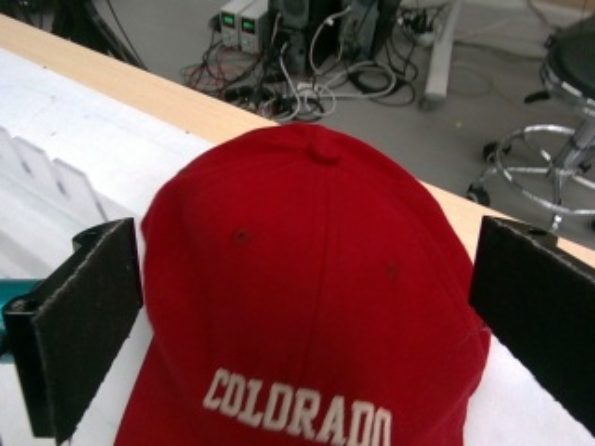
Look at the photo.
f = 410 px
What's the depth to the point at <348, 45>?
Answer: 161 centimetres.
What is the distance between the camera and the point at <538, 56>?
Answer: 180 centimetres.
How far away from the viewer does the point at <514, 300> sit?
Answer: 9 centimetres.
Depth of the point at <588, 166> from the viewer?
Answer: 133 centimetres.
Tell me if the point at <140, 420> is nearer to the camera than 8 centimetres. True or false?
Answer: False.
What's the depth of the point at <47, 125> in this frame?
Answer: 34 centimetres.
